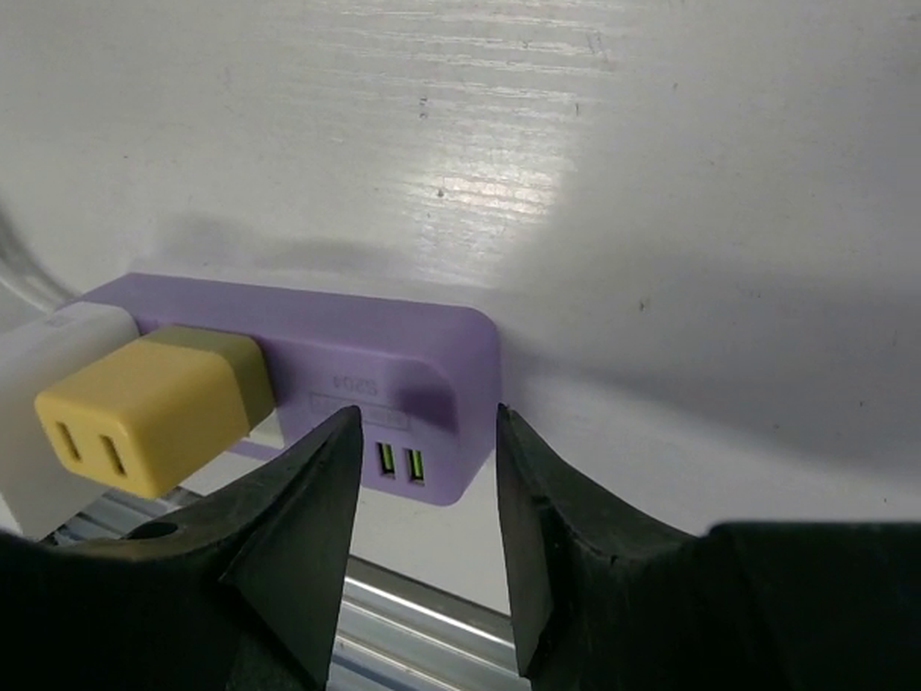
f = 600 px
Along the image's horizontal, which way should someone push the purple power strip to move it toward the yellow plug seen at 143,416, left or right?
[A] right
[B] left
B
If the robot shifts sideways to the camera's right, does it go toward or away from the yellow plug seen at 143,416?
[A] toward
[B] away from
B
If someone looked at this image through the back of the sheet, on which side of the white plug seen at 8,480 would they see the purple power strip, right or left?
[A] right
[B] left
B
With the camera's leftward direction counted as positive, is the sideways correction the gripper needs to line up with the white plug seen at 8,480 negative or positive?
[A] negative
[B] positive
B
